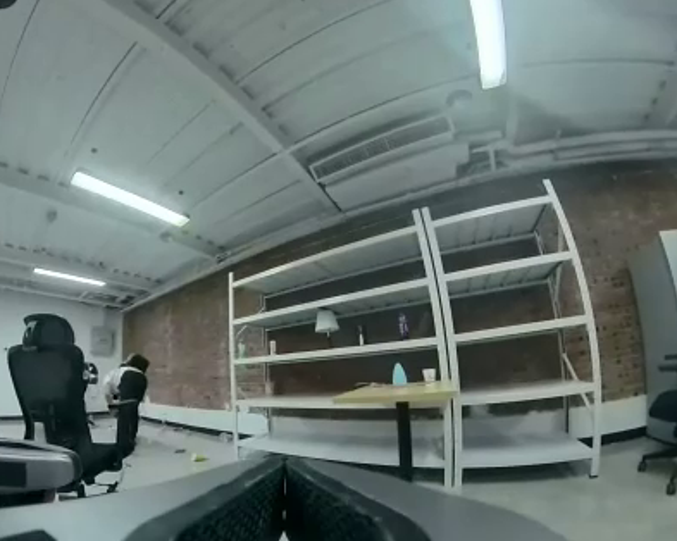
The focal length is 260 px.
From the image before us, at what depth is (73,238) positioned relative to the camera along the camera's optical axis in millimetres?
2612

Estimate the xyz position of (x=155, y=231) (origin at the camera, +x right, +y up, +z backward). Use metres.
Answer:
(-2.234, 0.585, -2.814)

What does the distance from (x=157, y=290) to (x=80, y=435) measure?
4305 mm

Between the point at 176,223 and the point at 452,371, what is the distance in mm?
2813

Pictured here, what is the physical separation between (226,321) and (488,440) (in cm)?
333.1

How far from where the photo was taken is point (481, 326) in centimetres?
218.3

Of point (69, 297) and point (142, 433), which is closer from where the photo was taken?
point (142, 433)

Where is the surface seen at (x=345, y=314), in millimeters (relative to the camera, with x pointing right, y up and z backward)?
(77, -445, -2666)

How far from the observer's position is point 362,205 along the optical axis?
2.866m

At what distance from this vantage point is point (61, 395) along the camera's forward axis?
65.1cm

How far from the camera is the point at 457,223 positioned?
1.937 meters

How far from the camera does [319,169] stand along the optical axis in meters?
2.419

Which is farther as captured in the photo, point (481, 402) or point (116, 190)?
point (116, 190)

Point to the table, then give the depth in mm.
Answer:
(397, 393), 1156 mm

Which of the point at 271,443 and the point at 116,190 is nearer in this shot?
the point at 116,190

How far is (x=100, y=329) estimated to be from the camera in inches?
170.06

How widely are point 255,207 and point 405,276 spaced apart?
193.3 centimetres

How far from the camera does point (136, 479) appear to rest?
1245 millimetres
